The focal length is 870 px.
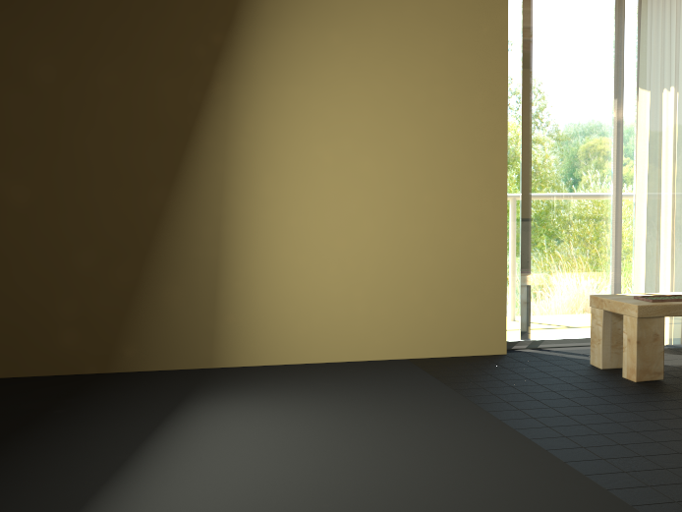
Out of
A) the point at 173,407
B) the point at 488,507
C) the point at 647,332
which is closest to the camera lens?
the point at 488,507

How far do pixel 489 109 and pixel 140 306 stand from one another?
2.34 m

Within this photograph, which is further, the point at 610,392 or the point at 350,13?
the point at 350,13

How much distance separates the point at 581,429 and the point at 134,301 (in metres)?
2.55

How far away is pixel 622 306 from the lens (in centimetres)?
456

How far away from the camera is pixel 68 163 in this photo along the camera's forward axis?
4744 mm

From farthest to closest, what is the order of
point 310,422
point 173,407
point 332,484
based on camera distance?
point 173,407 > point 310,422 > point 332,484

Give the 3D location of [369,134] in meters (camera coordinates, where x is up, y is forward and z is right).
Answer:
(0.71, 5.06, 0.16)

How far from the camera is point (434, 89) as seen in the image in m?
5.12

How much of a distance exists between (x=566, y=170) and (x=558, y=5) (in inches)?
40.5

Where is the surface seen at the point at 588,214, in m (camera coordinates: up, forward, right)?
(0.26, 5.54, 1.58)

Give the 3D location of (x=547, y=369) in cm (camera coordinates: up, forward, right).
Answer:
(-63, 483, 115)

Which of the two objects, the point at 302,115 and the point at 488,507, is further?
the point at 302,115

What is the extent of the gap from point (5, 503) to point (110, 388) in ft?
5.55

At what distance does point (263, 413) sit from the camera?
3891mm

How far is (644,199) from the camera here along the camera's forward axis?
5375 millimetres

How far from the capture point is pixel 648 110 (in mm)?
5344

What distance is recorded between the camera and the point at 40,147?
471 cm

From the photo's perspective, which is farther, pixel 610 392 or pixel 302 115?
pixel 302 115

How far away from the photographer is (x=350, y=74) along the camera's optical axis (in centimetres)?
501

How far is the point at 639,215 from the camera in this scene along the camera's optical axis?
538cm

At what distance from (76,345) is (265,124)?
1610 millimetres

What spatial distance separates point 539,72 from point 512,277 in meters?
1.29
